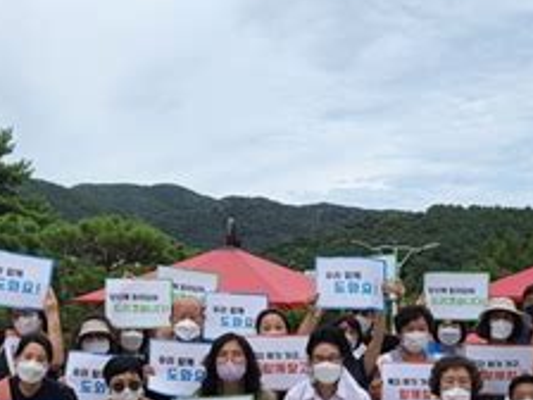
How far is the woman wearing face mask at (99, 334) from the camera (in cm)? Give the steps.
Opposite edges: (74, 343), (118, 343)
Real size ≈ 27.4 cm
Size in the image = 118 − 74 = 44 px
Focal length ≈ 920 px
Distance = focal length × real size ÷ size in the image = 920 × 27.4 ÷ 44 = 572.9 cm
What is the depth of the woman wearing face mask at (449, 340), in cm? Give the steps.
Opposite edges: (451, 320), (451, 356)
Real size ≈ 24.8 cm
Size in the image = 356 − 320 = 36 px
Distance = focal length × real size ÷ size in the image = 920 × 24.8 ÷ 36 = 633.8 cm
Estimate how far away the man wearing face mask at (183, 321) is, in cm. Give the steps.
Opposite edges: (156, 331), (203, 331)
Real size ≈ 31.2 cm
Size in the image = 203 − 156 = 47 px
Distance = focal length × real size ÷ size in the image = 920 × 31.2 ÷ 47 = 610.7 cm
